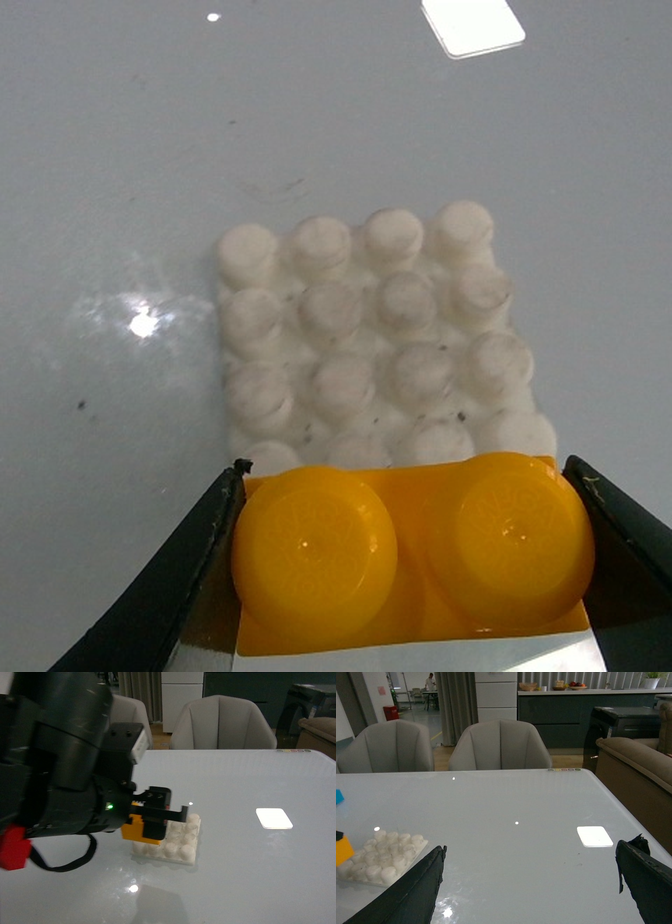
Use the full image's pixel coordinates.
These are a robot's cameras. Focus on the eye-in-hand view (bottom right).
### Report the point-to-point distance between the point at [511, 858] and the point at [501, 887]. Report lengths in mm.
Approx. 76 mm.

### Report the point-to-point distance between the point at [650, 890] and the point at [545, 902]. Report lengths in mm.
Approx. 315 mm.

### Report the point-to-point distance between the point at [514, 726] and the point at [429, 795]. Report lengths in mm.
Approx. 543 mm.

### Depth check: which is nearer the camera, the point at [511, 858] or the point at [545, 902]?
The point at [545, 902].

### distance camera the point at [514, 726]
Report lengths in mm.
Approx. 1007 mm.

